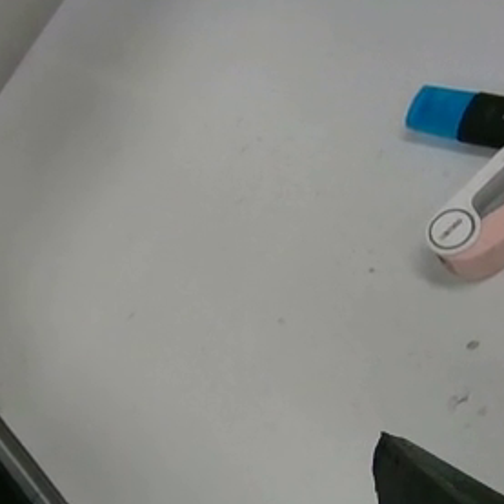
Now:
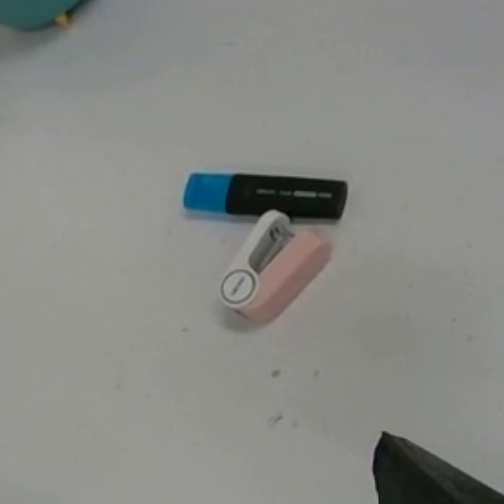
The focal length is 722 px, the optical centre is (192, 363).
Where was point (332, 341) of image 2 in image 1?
out of view
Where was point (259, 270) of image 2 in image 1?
[483, 213]
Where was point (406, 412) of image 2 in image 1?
out of view
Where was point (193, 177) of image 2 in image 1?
[425, 91]
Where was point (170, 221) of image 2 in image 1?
[384, 140]
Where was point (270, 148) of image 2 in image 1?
out of view
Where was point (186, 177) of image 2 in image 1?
[416, 90]
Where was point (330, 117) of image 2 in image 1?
out of view
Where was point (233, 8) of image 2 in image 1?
out of view
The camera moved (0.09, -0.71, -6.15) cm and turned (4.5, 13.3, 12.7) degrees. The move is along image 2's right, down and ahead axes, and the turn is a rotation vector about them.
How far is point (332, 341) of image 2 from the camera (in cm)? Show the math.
Match in image 1: out of view, so can't triangulate
Depth by eye ≈ 40.7 cm
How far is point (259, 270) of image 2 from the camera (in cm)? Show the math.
Match in image 1: (483, 213)
Lens distortion: small
Without the rotation = (483, 213) rotated by (-4.5, -13.3, -12.7) degrees = (270, 240)
Parallax in y = 240 - 270 = -30 px
Pixels from centre = 240 - 363 = -123 px
Depth = (focal length × move down - pixels from centre × move ahead) / parallax = (722 × (-0.71) - (-123) × (-6.15)) / (-30) = (-512.62 - 756.45) / (-30) = -1269.07 / (-30) = 42.3 cm
